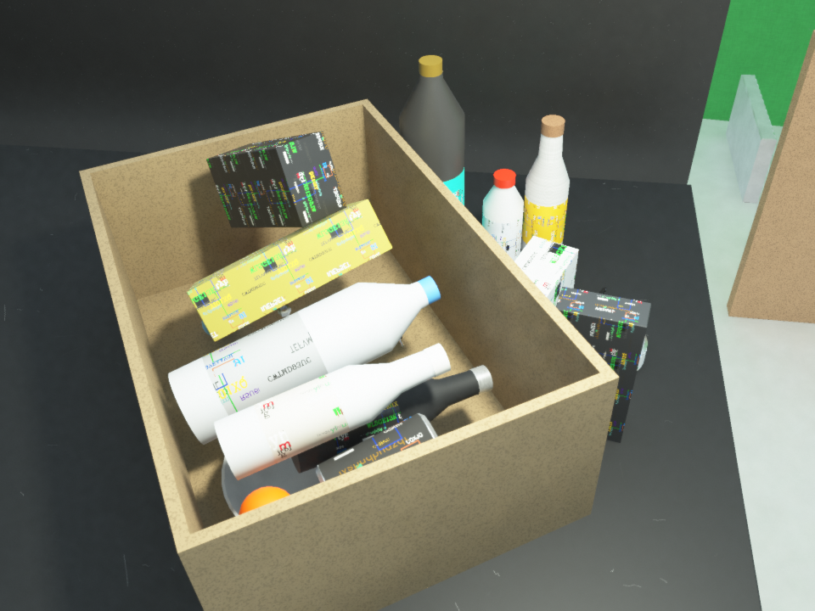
Question: For my depth test, please say which of the spot at pixel x=481, y=503 and the box at x=278, y=182 is the farther object. Answer in a sentence.
Answer: Checking the spot at pixel x=481, y=503 against the box at x=278, y=182, the farther from the camera turns out to be the box at x=278, y=182.

Question: Which of the spot at pixel x=739, y=114 and the spot at pixel x=242, y=198 is the camera farther from? Answer in a sentence.
Answer: As for the spot at pixel x=739, y=114 and the spot at pixel x=242, y=198, the farther away is the spot at pixel x=739, y=114.

Question: How far away does the spot at pixel x=177, y=540 sit from the point where this was shot (cm)? Answer in a sentence.
Answer: The range from the camera to the spot at pixel x=177, y=540 is 59.5 cm.

Question: If you measured from the camera, how much farther would the spot at pixel x=405, y=119 be than the spot at pixel x=531, y=487 (cm)? Answer in a sentence.
Answer: Relative to the spot at pixel x=531, y=487, the spot at pixel x=405, y=119 is further back by 26.8 cm.

Question: Please determine how far apart the box at x=278, y=182 and the spot at pixel x=481, y=503 are. Answer in cm. Answer in a sentence.
Answer: Between the box at x=278, y=182 and the spot at pixel x=481, y=503, the distance is 42.2 cm.

Question: Given the bottle at x=504, y=212 and the spot at pixel x=525, y=365, return the one closer to the camera. Answer in a sentence.
Answer: Out of the bottle at x=504, y=212 and the spot at pixel x=525, y=365, closest to the camera is the spot at pixel x=525, y=365.

Question: how far is it the spot at pixel x=405, y=119 to the bottle at x=504, y=212
Answer in cm. Answer in a sentence.
Answer: The spot at pixel x=405, y=119 and the bottle at x=504, y=212 sit about 19.0 cm from each other.

